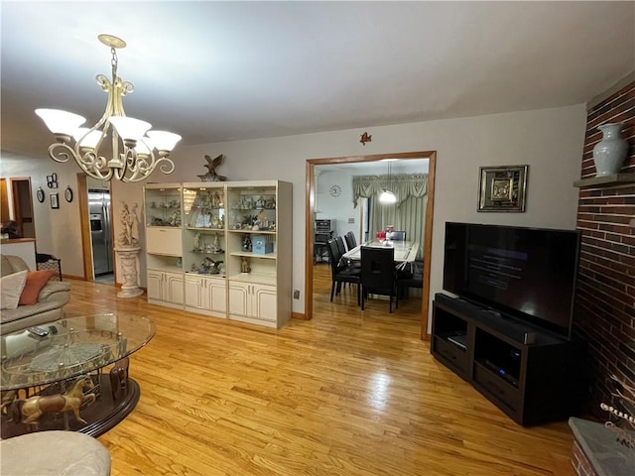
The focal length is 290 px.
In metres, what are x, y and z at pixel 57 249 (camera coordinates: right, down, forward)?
(-5.20, 0.23, 5.83)

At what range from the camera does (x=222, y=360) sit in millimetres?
2803

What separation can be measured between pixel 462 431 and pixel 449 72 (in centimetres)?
237

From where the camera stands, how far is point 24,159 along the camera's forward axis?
5.66 meters

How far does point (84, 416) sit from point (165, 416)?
0.50 metres

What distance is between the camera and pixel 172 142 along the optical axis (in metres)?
2.03

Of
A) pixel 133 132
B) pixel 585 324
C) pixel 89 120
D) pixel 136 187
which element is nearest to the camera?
pixel 133 132

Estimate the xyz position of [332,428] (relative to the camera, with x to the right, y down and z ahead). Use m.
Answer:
(0.10, 1.28, 1.95)

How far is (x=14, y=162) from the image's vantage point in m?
5.84

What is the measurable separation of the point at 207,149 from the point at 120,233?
226 cm

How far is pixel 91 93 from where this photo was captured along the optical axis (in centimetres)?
232

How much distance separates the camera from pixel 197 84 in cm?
213

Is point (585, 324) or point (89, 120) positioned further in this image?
point (89, 120)

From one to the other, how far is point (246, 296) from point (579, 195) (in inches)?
140

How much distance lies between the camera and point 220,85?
2.15m

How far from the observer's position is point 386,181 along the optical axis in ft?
23.4

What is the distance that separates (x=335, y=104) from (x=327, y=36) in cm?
102

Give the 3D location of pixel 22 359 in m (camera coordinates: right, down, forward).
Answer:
(-1.94, 0.80, 1.92)

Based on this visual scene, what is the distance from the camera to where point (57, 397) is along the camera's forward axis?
1747mm

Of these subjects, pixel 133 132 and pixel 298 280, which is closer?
pixel 133 132

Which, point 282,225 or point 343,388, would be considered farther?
point 282,225

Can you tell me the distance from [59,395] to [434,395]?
102 inches

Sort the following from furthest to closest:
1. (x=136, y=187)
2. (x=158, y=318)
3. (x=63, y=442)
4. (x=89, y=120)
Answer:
(x=136, y=187), (x=158, y=318), (x=89, y=120), (x=63, y=442)
